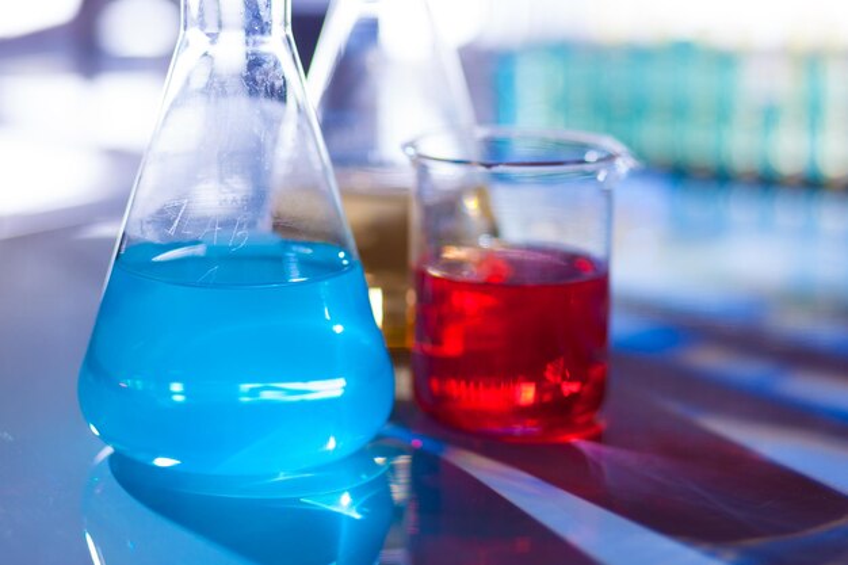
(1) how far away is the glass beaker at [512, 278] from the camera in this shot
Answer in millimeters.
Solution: Roughly 540 mm
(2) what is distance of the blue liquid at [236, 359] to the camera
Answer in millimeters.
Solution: Roughly 485 mm
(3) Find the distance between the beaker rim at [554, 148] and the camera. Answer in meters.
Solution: Roughly 0.583 m
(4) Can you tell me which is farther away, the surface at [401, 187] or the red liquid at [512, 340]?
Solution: The surface at [401, 187]
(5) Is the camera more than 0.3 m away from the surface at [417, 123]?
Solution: Yes
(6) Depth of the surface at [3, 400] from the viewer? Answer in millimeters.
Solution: Roughly 568 mm
